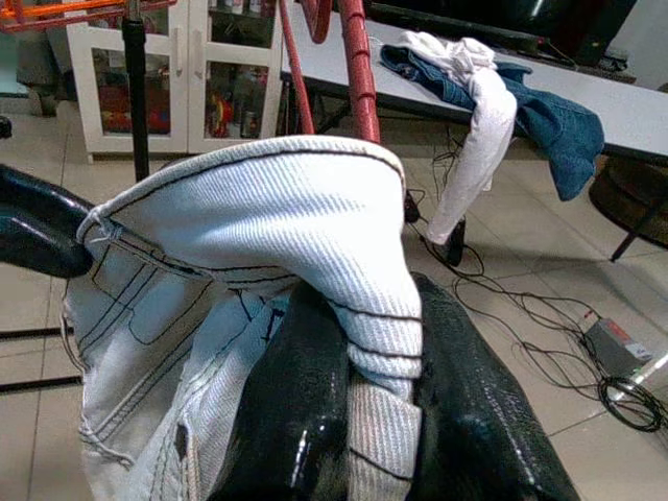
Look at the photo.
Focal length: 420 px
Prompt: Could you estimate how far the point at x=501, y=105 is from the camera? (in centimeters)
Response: 73.5 cm

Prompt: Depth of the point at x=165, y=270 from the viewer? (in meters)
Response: 0.141 m

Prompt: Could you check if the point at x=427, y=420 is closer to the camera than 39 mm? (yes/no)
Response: No

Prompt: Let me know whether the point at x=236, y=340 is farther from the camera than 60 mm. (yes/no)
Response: Yes

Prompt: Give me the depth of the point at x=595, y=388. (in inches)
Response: 46.2 in

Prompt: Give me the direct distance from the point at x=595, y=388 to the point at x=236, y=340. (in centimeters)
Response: 136.0 cm

